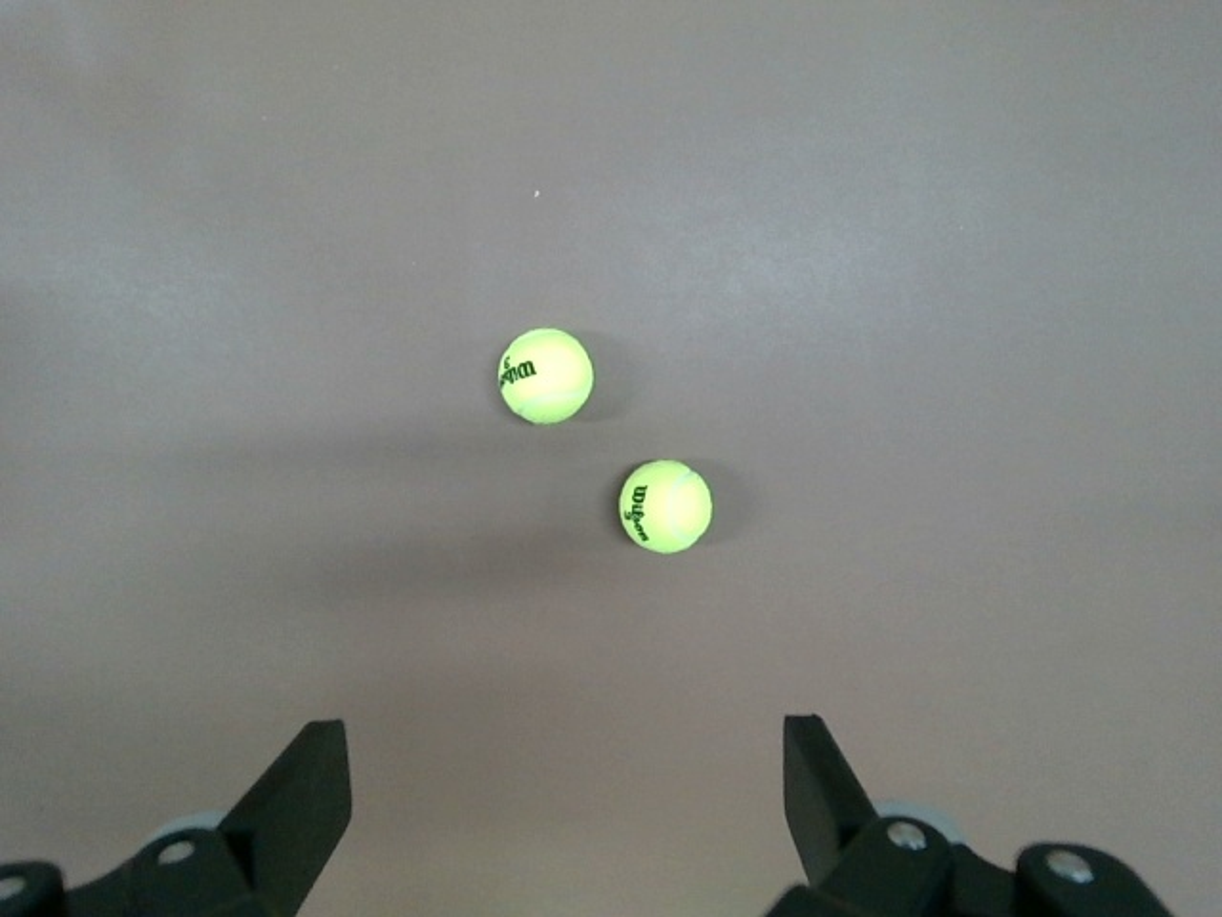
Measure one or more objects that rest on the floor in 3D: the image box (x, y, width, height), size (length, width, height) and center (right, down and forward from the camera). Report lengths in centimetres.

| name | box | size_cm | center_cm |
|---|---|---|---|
| yellow tennis ball | [619, 460, 93, 94] | [6.4, 6.2, 6.1] | [4.0, 3.3, 55.2] |

